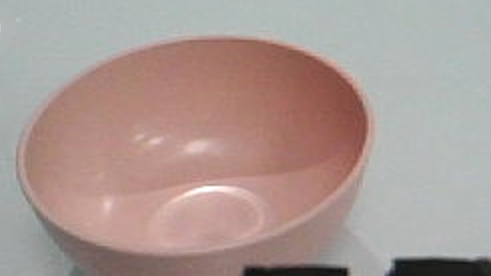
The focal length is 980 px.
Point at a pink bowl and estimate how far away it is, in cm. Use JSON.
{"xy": [195, 161], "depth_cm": 43.6}
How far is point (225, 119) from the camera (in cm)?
44.2
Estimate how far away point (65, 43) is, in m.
0.54
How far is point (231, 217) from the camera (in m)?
0.42
